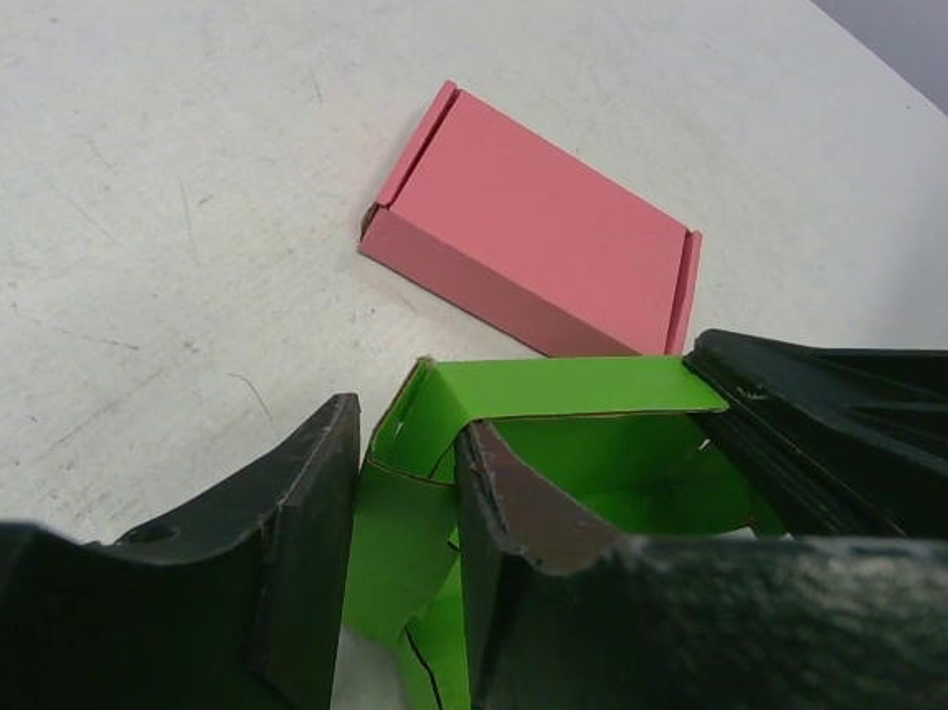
What depth would a depth sensor at the camera report for the paper box near (620, 448)? [cm] A rough figure will do.
=> 19 cm
Determine the length of the pink box near (488, 217). [cm] A rough figure will do.
=> 13 cm
Work out how far the paper box near (620, 448) is from the pink box near (488, 217). [cm] A rough figure will do.
=> 10 cm
